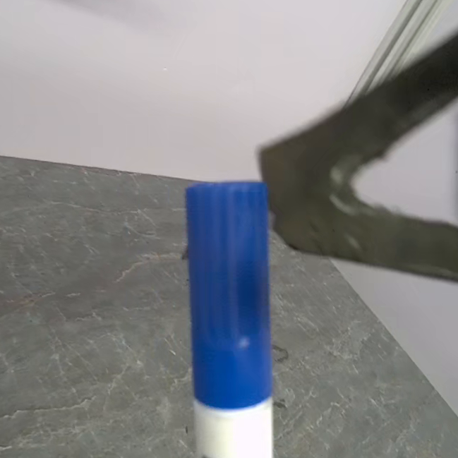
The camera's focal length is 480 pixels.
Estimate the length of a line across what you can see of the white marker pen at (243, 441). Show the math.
Real size ≈ 1.3 cm
Opposite edges: (196, 443), (271, 440)
Apparent size = √((271 - 196)² + (443 - 440)²) = 75 px
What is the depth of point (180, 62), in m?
0.573
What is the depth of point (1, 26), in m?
0.453
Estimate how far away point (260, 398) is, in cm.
7.8
